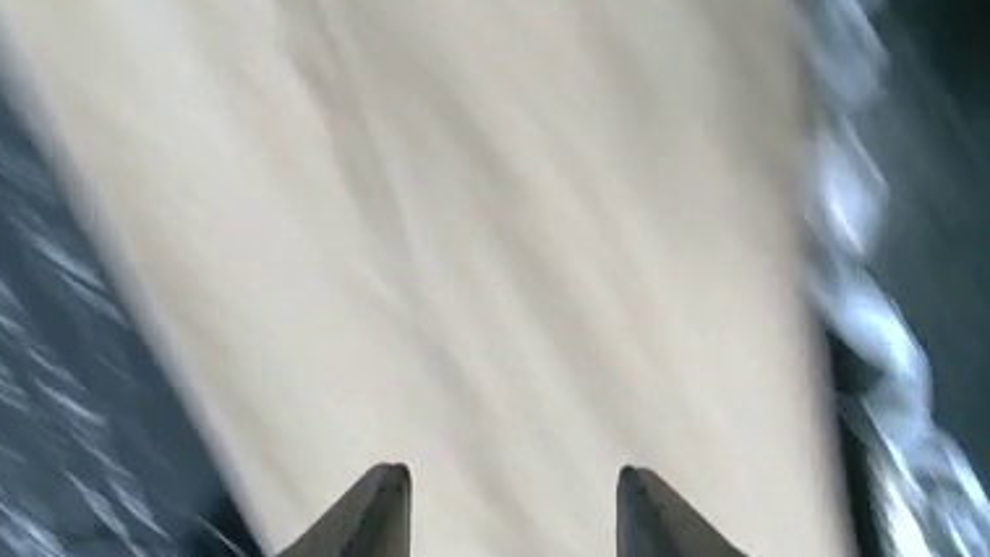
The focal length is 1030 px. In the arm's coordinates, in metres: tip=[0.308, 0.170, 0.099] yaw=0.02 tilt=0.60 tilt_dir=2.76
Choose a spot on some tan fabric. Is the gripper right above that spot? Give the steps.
Tan fabric: at (387, 24)
Spot straight below the gripper: (744, 229)
Offset right in the image ≈ -0.085 m
Offset up in the image ≈ 0.029 m
Image right, in the arm's axes = (cos(yaw), sin(yaw)) = (cos(0.02), sin(0.02)) = (1.000, 0.020)
Image up, in the arm's axes = (-sin(yaw), cos(yaw)) = (-0.020, 1.000)
Move = offset right · image right + offset up · image up = -0.085 · (1.000, 0.020) + 0.029 · (-0.020, 1.000) = (-0.086, 0.027) m
Target = tip + move = (0.308, 0.170) + (-0.086, 0.027) = (0.222, 0.197) m
Length of the move = √((-0.086)² + 0.027²) = 0.090 m
Lined up (within 0.02 m)? 0.090 ≥ 0.02, so no
